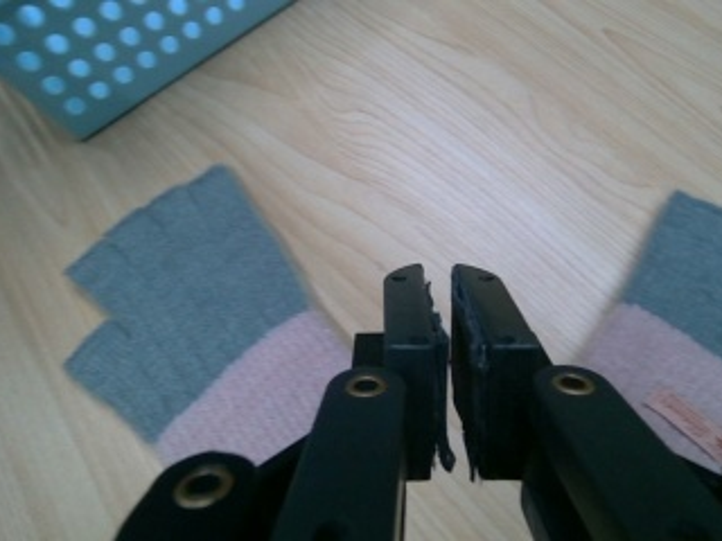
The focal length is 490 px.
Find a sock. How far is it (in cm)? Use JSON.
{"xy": [213, 334], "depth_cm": 21.3}
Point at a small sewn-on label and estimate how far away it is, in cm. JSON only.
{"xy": [698, 427], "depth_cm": 17.0}
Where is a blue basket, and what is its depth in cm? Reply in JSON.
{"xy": [86, 52], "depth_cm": 24.4}
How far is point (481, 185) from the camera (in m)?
0.239
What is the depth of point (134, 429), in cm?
20.8
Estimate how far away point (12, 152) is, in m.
0.280
